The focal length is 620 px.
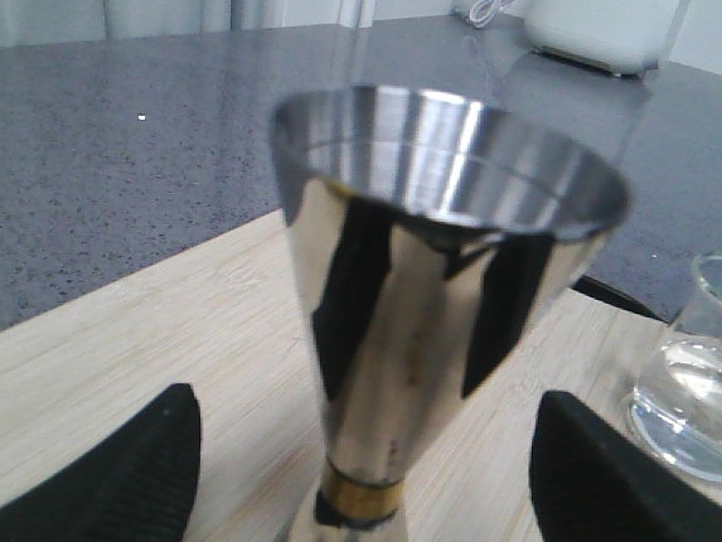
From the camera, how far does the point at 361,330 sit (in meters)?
0.08

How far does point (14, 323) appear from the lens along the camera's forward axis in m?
0.23

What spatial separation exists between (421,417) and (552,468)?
0.04 meters

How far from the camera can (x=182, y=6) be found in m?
0.62

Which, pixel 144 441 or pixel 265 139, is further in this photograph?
pixel 265 139

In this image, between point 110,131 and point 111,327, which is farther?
point 110,131

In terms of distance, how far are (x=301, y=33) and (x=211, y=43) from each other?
153 mm

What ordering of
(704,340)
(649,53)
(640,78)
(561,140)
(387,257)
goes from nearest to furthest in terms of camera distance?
(387,257)
(561,140)
(704,340)
(649,53)
(640,78)

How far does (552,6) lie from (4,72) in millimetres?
720

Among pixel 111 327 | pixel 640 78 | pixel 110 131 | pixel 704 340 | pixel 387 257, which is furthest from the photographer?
pixel 640 78

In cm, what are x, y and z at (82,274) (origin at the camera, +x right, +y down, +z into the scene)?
(-11.5, 0.1, 26.1)

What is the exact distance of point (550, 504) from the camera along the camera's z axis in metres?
0.11

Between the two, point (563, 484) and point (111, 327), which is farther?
point (111, 327)

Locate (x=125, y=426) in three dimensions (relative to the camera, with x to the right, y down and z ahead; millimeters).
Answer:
(-36, 24, 97)

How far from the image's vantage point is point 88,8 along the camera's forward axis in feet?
1.77

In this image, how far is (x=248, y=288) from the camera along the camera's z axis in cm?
24.1

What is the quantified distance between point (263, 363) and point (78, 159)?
210 millimetres

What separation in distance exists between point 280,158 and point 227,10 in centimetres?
66.6

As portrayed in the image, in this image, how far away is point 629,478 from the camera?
0.09 m

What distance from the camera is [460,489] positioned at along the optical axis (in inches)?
7.03

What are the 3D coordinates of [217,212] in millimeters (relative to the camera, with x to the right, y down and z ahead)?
(-75, -31, 327)

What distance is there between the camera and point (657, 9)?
812 millimetres

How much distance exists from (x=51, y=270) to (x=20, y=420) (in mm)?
103
